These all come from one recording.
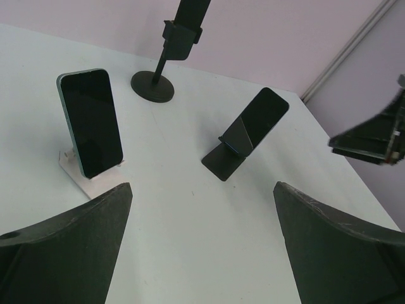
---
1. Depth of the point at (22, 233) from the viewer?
3.0 in.
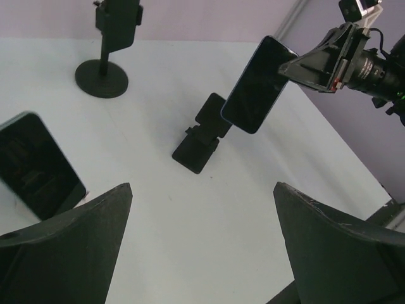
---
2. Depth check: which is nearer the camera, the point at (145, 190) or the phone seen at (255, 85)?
The phone seen at (255, 85).
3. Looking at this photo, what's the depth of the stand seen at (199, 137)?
19.4 in.
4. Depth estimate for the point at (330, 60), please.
14.9 in.
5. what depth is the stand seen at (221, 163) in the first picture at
21.7 in.
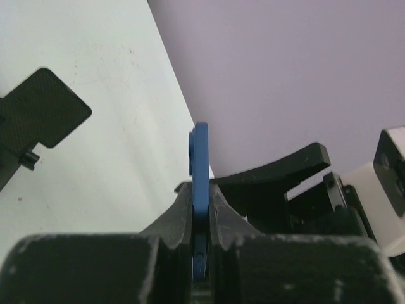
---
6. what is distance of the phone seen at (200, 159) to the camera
4.4 in.
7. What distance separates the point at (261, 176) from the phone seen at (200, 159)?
4.2 in.
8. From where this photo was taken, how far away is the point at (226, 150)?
32.5 in.
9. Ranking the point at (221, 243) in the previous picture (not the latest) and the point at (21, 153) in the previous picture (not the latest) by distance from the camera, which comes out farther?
The point at (221, 243) in the previous picture (not the latest).
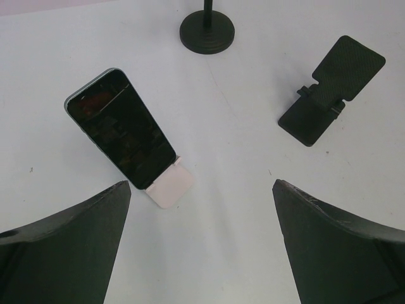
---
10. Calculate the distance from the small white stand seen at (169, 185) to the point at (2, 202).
10.0 in.
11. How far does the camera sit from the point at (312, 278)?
3.9 in.
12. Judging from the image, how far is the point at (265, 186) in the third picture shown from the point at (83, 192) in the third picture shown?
12.1 in.
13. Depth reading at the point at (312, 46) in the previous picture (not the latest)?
25.5 in.
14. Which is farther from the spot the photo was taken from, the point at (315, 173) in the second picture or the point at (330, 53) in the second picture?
The point at (315, 173) in the second picture.
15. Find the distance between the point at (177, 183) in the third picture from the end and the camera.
19.3 in.
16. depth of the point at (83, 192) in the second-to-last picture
15.4 in.
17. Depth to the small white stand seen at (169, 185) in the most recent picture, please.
14.9 in.
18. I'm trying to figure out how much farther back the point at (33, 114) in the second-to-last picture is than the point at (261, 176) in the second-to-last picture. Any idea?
2.2 in.
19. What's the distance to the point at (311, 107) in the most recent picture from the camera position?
16.5 in.
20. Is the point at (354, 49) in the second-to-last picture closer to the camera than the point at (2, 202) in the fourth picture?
No.
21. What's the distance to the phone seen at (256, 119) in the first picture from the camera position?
20.6 in.
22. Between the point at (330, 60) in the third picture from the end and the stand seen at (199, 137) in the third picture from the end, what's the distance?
10.2 in.
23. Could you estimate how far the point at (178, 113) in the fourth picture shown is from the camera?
17.1 in.
